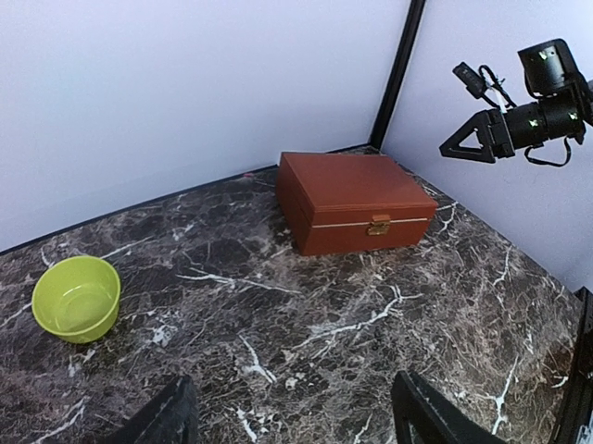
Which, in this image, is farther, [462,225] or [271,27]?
[462,225]

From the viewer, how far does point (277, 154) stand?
695mm

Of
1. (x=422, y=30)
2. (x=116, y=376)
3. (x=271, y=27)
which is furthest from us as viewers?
(x=422, y=30)

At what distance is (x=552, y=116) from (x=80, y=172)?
2.215 feet

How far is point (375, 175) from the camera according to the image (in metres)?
0.539

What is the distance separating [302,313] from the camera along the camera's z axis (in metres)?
0.400

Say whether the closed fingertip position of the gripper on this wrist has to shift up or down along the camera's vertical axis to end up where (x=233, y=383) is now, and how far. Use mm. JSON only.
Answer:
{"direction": "down", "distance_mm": 119}

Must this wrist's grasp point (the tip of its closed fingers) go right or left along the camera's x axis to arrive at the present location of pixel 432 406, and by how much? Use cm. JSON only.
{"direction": "right", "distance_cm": 3.4}

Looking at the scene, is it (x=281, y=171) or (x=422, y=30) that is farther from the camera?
(x=422, y=30)

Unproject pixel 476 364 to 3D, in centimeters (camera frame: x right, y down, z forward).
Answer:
(26.5, 20.0, 36.3)

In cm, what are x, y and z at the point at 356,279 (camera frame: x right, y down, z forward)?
(10.0, 8.4, 46.2)

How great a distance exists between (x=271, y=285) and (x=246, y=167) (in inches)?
12.33

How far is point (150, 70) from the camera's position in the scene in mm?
406

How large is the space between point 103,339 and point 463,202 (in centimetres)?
84.8

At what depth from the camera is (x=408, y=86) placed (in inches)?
31.12

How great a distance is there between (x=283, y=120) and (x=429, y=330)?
1.605 ft

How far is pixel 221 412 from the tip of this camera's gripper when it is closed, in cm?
24.6

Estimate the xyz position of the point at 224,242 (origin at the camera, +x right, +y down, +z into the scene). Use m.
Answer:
(-0.097, 0.029, 0.474)

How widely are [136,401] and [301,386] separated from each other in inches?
7.09

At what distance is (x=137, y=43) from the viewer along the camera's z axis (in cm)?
36.7

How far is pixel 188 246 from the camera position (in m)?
0.455

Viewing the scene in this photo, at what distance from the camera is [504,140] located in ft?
1.078

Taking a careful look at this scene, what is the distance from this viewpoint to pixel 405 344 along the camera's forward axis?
0.383m

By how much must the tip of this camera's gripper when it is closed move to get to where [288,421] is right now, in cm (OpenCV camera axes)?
(-0.3, 15.2, 19.4)

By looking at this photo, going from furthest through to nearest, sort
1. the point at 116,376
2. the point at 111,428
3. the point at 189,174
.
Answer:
the point at 189,174
the point at 116,376
the point at 111,428

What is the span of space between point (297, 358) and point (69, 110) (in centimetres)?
45.1

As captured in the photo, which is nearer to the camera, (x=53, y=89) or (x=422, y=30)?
(x=53, y=89)
